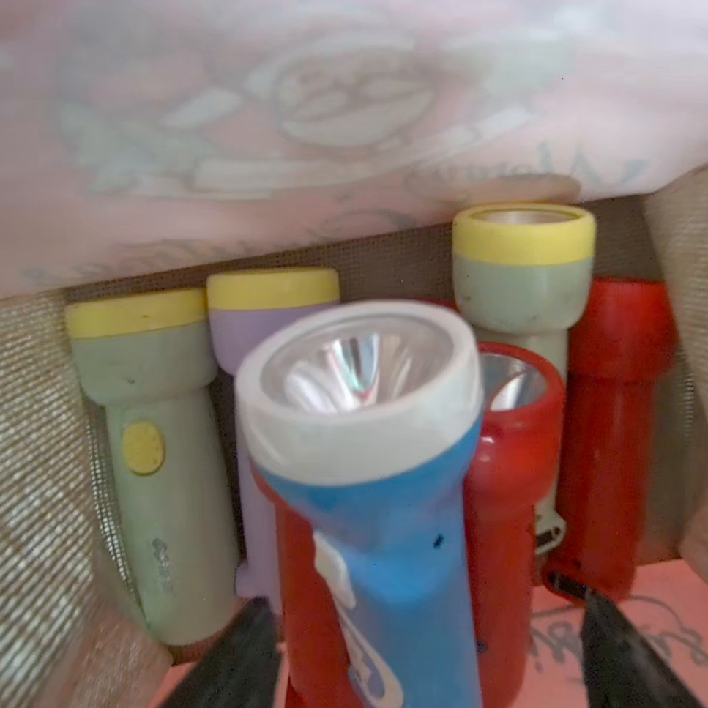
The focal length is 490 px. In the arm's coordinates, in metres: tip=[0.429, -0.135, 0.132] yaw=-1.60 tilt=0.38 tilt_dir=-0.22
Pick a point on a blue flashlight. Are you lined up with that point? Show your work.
Blue flashlight: pixel (388, 533)
Going straight down, the gripper lands at: (423, 574)
Error right in the image ≈ -0.007 m
Error up in the image ≈ 0.014 m
Image right, in the arm's axes = (cos(yaw), sin(yaw)) = (cos(-1.60), sin(-1.60)) = (-0.029, -1.000)
Image up, in the arm's axes = (-sin(yaw), cos(yaw)) = (1.000, -0.029)
Move = error right × image right + error up × image up = -0.007 × (-0.029, -1.000) + 0.014 × (1.000, -0.029) = (0.014, 0.007) m
New position = tip + move = (0.429, -0.135) + (0.014, 0.007) = (0.443, -0.128) m
Distance to move = √(0.014² + 0.007²) = 0.016 m
Lined up (within 0.02 m)? 0.016 < 0.02, so yes
